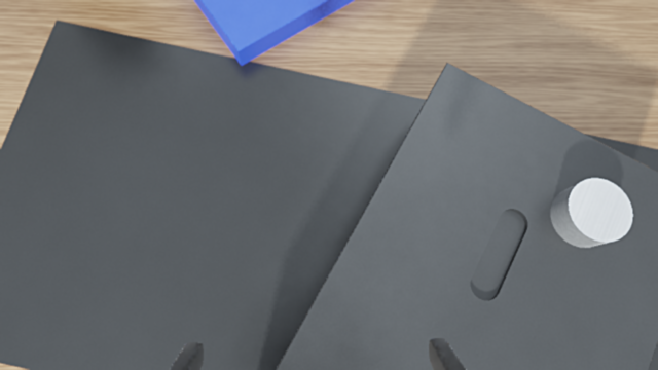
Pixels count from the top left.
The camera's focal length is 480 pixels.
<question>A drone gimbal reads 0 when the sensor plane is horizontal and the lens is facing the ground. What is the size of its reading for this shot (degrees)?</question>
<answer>16°</answer>
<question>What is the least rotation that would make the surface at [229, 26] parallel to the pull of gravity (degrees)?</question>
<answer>89°</answer>
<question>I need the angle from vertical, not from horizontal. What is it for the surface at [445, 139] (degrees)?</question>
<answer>90°</answer>
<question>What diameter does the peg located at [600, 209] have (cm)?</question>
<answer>3 centimetres</answer>
